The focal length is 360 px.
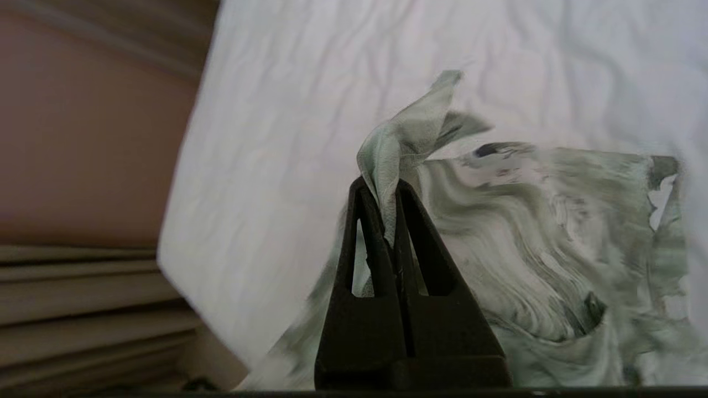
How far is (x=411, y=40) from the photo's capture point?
0.42 metres

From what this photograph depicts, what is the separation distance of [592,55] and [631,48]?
0.086ft

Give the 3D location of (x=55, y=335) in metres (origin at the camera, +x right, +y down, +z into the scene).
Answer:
(-1.041, 0.467, 1.232)

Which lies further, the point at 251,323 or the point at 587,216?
the point at 251,323

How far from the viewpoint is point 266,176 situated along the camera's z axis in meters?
0.57

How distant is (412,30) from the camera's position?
421 millimetres

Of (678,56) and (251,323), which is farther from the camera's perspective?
(251,323)

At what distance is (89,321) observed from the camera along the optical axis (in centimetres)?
133.2

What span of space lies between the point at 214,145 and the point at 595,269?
62.7 cm

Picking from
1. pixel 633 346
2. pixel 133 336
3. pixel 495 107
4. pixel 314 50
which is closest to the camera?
pixel 633 346

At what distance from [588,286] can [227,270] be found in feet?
1.75

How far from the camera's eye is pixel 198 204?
68.8 cm

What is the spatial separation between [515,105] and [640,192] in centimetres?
13.5

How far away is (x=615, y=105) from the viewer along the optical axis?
0.913ft

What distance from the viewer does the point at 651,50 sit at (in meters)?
0.27

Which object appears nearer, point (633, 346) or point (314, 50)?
point (633, 346)

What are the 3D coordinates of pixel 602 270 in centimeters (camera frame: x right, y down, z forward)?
(16.9, 4.7, 24.1)

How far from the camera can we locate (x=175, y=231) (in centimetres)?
73.2

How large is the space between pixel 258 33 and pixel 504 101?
1.511 feet

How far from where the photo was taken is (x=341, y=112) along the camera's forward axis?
19.04 inches

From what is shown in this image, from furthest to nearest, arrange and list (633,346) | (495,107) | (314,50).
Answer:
(314,50), (495,107), (633,346)

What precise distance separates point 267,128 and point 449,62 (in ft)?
1.03

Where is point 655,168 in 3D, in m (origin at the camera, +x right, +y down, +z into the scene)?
(0.218, -0.024, 0.256)
